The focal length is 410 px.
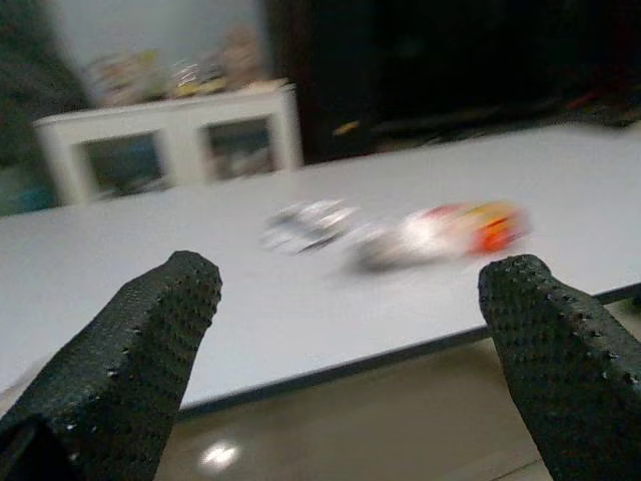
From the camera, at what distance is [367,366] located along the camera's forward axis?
1.152 feet

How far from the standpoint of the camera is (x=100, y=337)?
64 millimetres

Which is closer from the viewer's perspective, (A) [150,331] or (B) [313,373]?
(A) [150,331]

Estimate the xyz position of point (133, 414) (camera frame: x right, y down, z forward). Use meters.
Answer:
(-0.029, 0.028, 0.063)

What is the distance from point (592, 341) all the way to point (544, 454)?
1.09 inches

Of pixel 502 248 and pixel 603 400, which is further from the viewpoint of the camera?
pixel 502 248

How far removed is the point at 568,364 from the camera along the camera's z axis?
69mm

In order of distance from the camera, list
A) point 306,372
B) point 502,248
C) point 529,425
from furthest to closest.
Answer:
1. point 502,248
2. point 306,372
3. point 529,425

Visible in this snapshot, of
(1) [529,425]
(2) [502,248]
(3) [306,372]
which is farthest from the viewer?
(2) [502,248]

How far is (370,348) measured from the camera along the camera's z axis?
0.359 m

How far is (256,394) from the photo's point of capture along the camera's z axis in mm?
331

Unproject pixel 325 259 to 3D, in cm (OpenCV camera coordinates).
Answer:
(0.5, 2.8, 52.7)

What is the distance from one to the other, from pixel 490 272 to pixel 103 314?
8.5 centimetres

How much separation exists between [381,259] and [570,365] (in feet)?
1.306

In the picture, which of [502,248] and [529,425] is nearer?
[529,425]

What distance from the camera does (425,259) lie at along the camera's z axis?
1.551 ft

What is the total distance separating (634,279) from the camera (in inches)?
16.33

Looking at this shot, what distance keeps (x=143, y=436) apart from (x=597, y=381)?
73mm

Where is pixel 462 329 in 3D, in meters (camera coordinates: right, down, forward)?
(0.131, 0.084, 0.371)

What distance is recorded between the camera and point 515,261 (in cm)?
9.4

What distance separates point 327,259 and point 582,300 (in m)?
0.454

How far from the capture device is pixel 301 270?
505 mm
